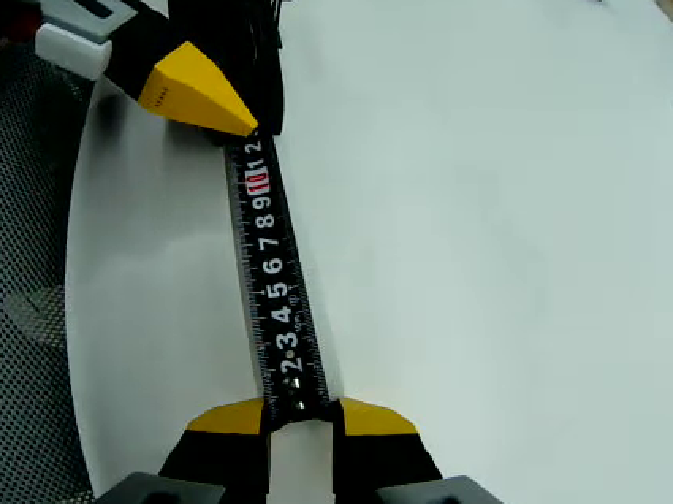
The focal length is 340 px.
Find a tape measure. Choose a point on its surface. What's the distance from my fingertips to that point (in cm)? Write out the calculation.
Where the fingertips would meet: pixel (312, 384), depth ≈ 12.5 cm
Tape measure: pixel (279, 320), depth ≈ 11.8 cm
Ahead = object depth − fingertip depth = 11.8 − 12.5 = -0.7 cm
Right of the fingertips ≈ -1.2 cm
Down from the fingertips ≈ -2.9 cm
Distance = √(ahead² + right² + down²) = √((-0.7)² + (-1.2)² + (-2.9)²) = 3.2 cm
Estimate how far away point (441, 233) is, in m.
0.139
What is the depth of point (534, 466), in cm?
10.1
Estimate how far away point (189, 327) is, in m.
0.135
